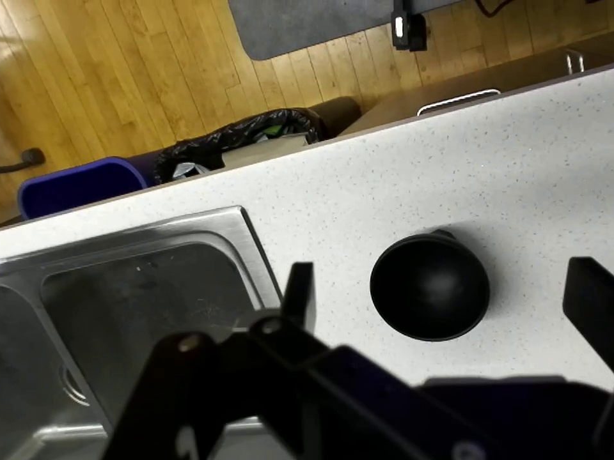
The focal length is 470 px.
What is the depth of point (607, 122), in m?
0.448
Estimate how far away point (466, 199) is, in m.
0.506
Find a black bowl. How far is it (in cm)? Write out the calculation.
Pixel: (428, 287)
Endpoints: (395, 242), (464, 334)
Span in pixels = sqrt((464 - 395)**2 + (334 - 242)**2) = 115 px
Actual span ~ 12.2 cm
Distance from the camera = focal length * actual span / span in pixels = 470 * 12.2 / 115 = 49.9 cm
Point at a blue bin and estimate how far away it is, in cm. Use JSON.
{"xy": [82, 186], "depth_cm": 113.4}
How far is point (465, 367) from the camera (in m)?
0.579
